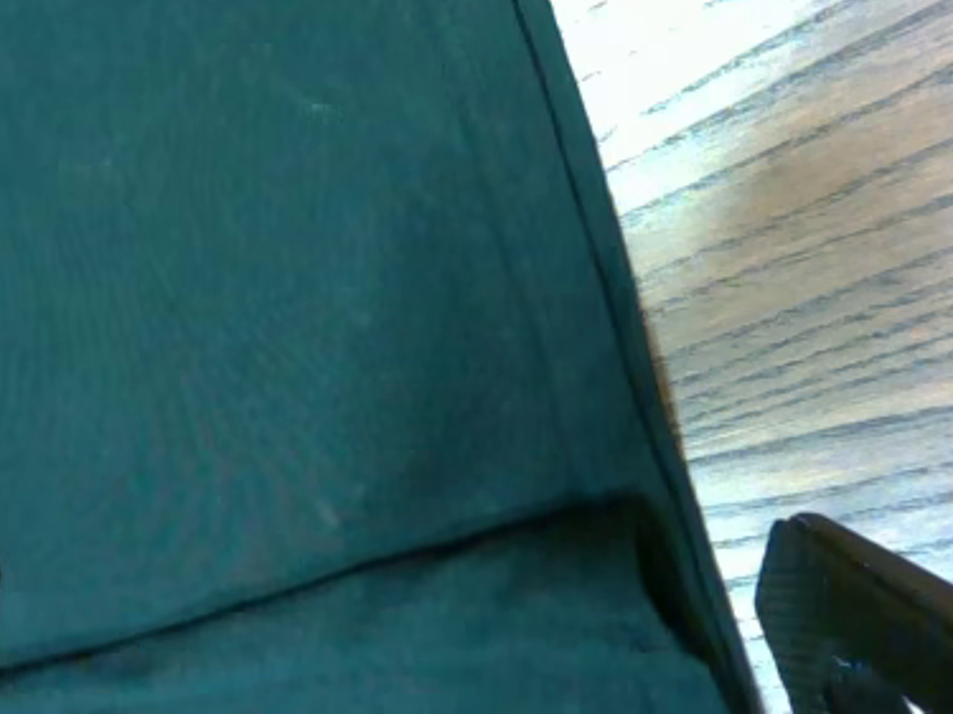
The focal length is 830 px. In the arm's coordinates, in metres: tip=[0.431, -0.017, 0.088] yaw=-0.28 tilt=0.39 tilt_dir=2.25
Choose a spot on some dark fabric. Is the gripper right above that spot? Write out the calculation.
Dark fabric: pixel (92, 219)
Where the gripper would land: (515, 331)
Offset right in the picture ≈ -0.110 m
Offset up in the picture ≈ 0.017 m
Picture right, in the arm's axes = (cos(yaw), sin(yaw)) = (cos(-0.28), sin(-0.28)) = (0.961, -0.276)
Picture up, in the arm's axes = (-sin(yaw), cos(yaw)) = (0.276, 0.961)
Move = offset right * picture right + offset up * picture up = -0.110 * (0.961, -0.276) + 0.017 * (0.276, 0.961) = (-0.101, 0.047) m
Target = tip + move = (0.431, -0.017) + (-0.101, 0.047) = (0.330, 0.030) m
Length of the move = sqrt((-0.101)^2 + 0.047^2) = 0.111 m
Lined up (within 0.02 m)? 0.111 >= 0.02, so no
